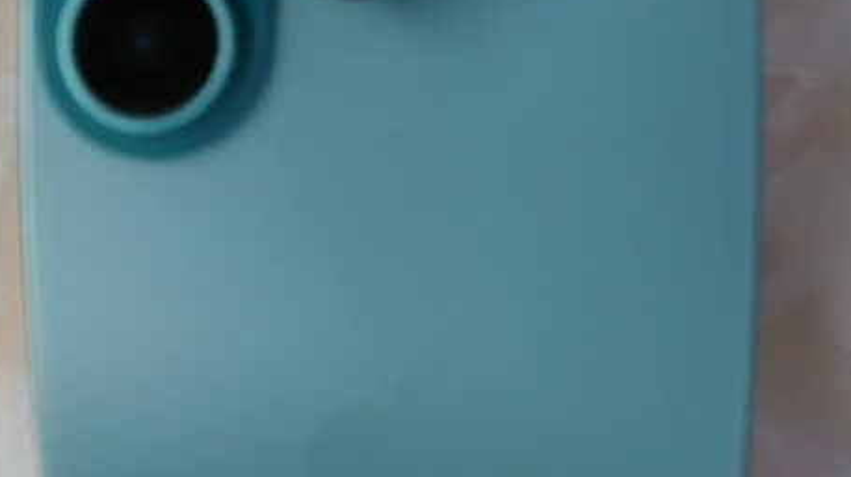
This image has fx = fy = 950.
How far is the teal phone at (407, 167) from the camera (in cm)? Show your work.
Real size ≈ 7.2 cm
Endpoints: (23, 167), (759, 167)
Apparent size = 759 - 23 = 736 px
Depth = focal length × real size / apparent size = 950 × 7.2 / 736 = 9.3 cm
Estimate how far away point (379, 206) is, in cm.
9.2
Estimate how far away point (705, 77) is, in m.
0.088
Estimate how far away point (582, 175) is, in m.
0.092
